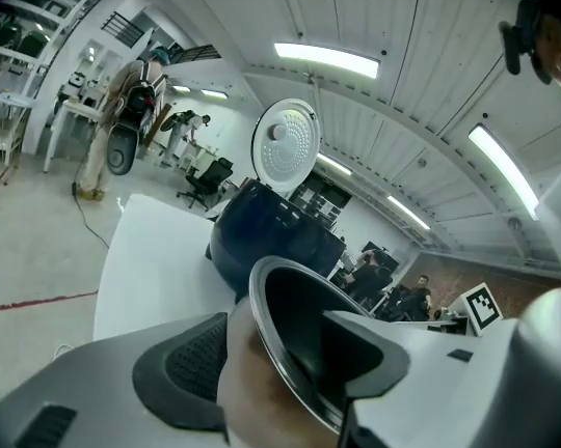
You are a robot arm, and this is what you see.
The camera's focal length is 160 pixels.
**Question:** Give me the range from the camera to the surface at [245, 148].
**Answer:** 3.51 m

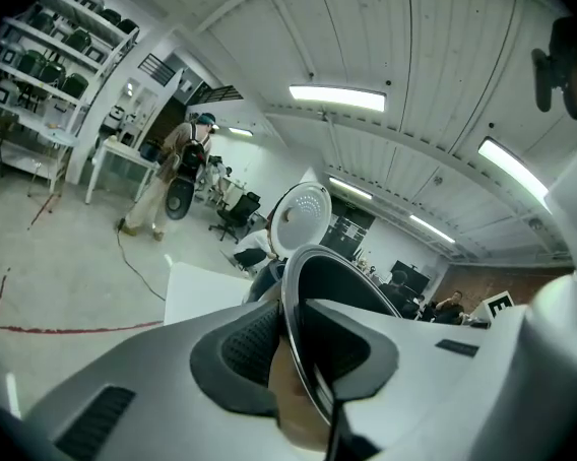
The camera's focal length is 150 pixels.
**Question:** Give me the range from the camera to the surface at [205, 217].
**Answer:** 3.10 m

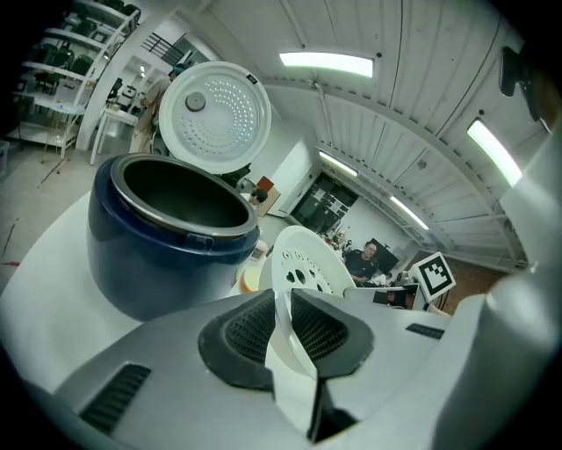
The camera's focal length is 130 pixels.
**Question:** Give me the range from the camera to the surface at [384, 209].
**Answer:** 3.73 m

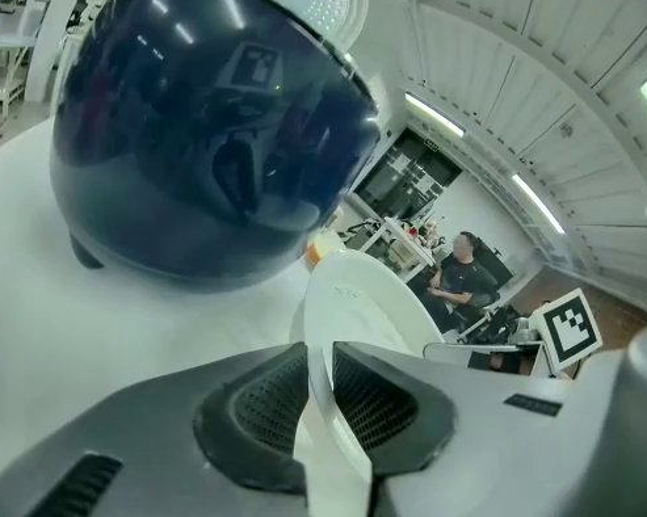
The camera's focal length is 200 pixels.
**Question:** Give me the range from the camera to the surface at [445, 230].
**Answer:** 4.04 m

